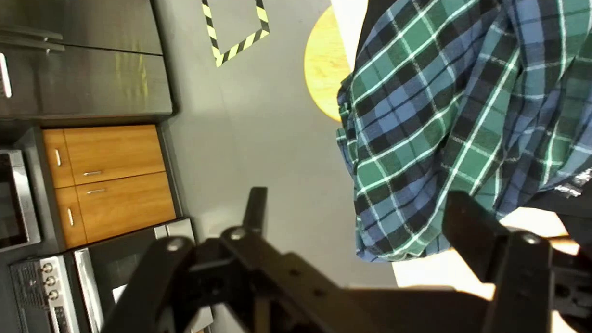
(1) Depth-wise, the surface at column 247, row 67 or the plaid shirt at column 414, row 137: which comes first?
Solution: plaid shirt at column 414, row 137
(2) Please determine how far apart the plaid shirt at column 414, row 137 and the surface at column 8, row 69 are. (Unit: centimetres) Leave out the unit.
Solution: 208.2
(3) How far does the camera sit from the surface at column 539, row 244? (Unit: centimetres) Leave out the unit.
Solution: 11.4
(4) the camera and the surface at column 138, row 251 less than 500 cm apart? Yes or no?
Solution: Yes
